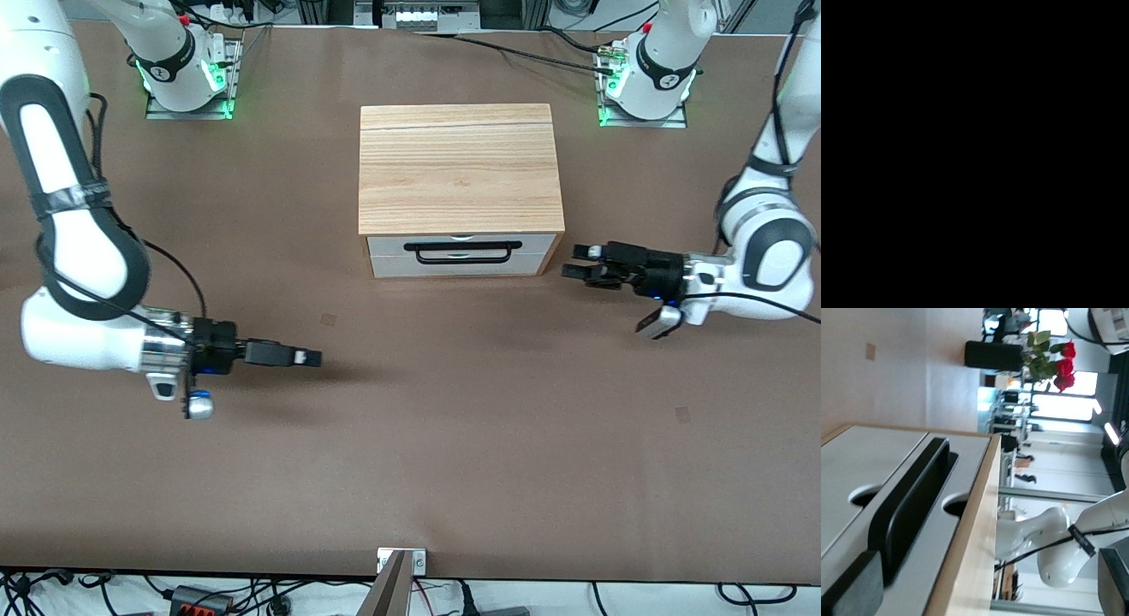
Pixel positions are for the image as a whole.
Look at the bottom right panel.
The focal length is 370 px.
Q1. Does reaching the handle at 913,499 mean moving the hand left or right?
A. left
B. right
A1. A.

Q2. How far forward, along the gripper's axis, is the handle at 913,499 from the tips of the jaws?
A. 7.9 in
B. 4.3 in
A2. B.

